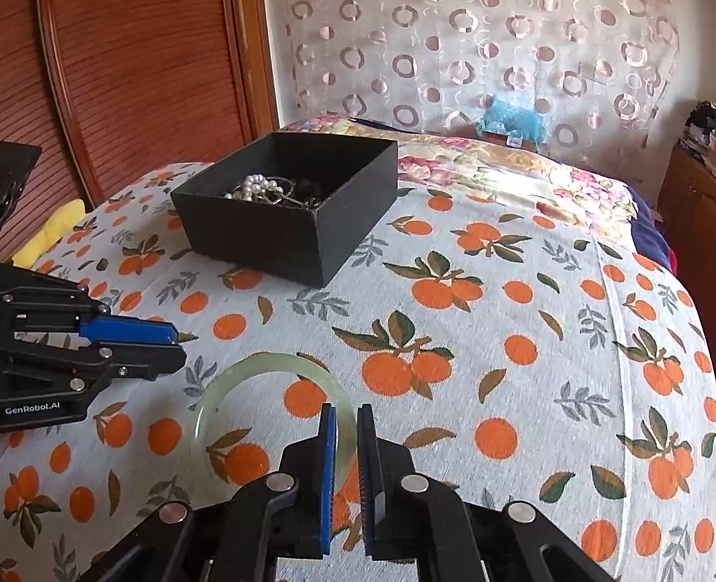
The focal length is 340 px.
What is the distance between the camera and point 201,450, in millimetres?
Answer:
138 millimetres.
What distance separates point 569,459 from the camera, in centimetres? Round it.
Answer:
13 centimetres.
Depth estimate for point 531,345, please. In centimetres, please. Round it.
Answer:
18 centimetres.
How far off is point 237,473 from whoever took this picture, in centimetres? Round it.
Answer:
13 centimetres.
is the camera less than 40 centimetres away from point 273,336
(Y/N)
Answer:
Y.
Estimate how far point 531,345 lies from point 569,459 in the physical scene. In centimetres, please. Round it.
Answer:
7 centimetres.
